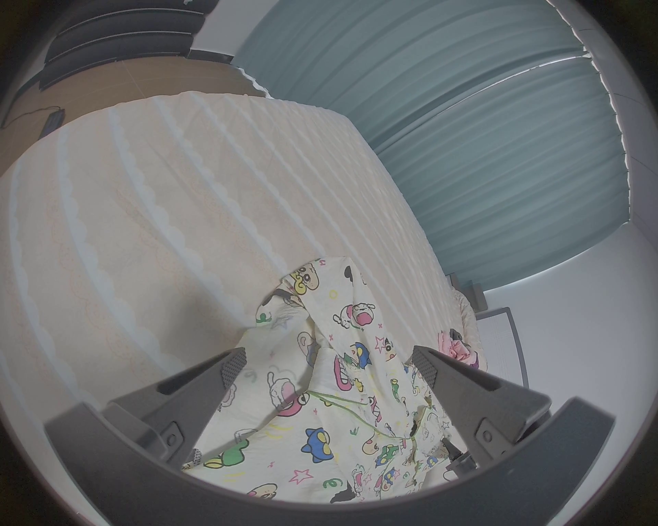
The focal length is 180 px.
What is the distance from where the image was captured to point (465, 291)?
62.15 inches

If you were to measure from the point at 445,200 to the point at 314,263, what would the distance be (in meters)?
1.424

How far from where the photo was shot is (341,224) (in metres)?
0.349

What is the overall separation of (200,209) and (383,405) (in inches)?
15.06

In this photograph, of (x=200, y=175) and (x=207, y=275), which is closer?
(x=207, y=275)

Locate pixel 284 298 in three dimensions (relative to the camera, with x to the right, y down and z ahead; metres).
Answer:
(-0.049, 0.041, 0.196)

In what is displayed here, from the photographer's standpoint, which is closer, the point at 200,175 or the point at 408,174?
the point at 200,175

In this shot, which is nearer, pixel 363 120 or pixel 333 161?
pixel 333 161

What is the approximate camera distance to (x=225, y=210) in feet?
0.605

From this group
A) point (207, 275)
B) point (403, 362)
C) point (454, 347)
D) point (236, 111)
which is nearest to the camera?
point (207, 275)

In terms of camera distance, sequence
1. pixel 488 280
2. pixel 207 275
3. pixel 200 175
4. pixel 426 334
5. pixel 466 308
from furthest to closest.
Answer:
pixel 488 280 > pixel 466 308 > pixel 426 334 > pixel 200 175 > pixel 207 275

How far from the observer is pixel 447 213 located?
1.242m

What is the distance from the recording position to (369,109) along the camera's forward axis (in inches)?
39.33

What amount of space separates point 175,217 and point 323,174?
316 mm

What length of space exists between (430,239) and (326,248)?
147.4 centimetres

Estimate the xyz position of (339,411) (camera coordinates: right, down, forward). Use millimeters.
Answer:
(14, 179, 174)

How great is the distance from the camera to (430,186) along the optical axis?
117.9cm

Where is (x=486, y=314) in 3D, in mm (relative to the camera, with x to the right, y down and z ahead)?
(1498, 488, 1291)

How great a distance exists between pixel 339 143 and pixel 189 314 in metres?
0.650

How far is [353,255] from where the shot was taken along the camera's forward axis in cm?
34.0

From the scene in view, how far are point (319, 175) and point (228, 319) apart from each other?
0.334 m

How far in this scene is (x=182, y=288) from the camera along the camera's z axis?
12.8 centimetres

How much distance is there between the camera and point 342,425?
168mm
